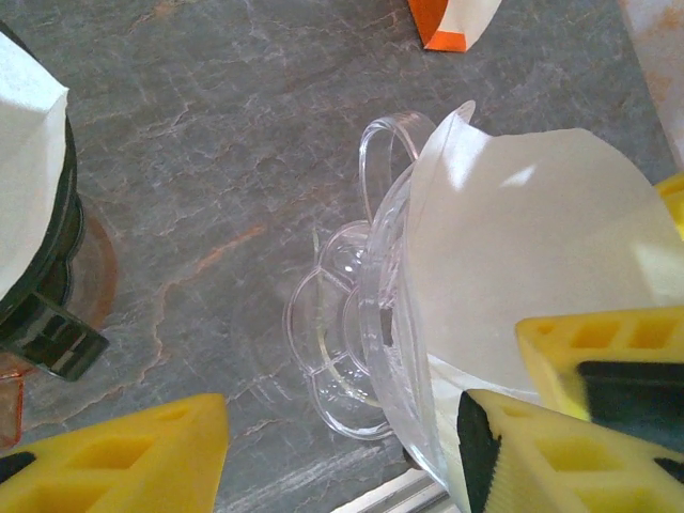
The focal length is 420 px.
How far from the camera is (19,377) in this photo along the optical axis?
0.200 metres

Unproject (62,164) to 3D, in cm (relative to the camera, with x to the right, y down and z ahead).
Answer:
(-5.9, -2.0, 8.9)

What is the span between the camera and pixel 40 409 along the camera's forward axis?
22.0 cm

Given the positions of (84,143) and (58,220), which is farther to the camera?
(84,143)

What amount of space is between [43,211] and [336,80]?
0.288 metres

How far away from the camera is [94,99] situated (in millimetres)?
261

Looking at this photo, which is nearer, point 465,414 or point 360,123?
point 465,414

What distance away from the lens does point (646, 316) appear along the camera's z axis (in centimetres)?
9.2

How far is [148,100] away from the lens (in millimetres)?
274

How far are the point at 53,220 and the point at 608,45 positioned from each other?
62.5cm

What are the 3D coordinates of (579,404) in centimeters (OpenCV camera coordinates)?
(5.4, 3.2, 9.2)

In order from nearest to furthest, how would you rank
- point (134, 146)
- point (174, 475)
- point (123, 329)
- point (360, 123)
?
point (174, 475), point (123, 329), point (134, 146), point (360, 123)

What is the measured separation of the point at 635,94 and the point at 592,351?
1.841 ft

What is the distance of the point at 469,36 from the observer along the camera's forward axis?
15.44 inches

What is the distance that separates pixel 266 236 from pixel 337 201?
6.2 centimetres

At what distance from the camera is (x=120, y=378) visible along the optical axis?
0.237 m

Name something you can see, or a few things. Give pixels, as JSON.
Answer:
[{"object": "white paper coffee filter", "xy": [524, 257]}, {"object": "clear plastic dripper", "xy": [374, 321]}]

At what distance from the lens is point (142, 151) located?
10.47 inches
